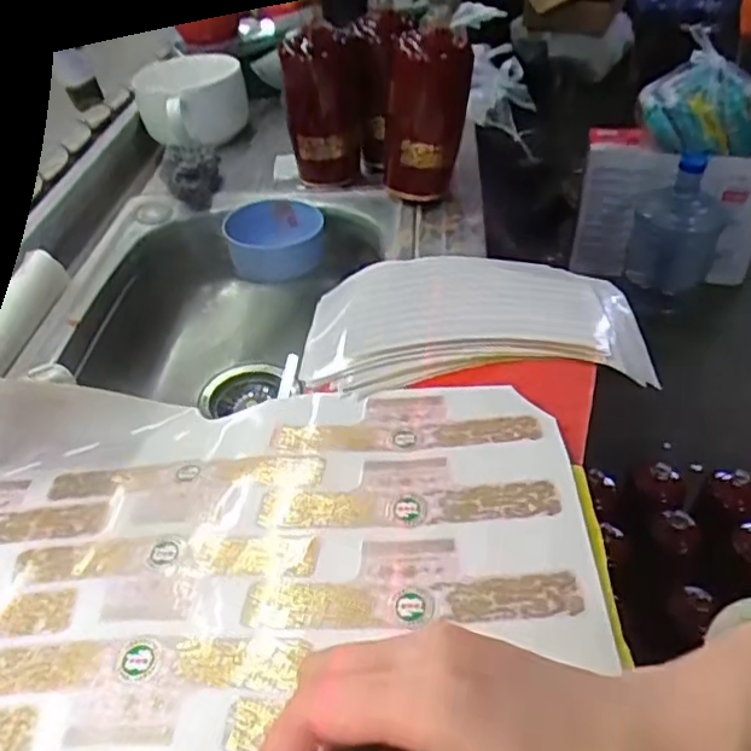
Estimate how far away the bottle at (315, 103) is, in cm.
77.6
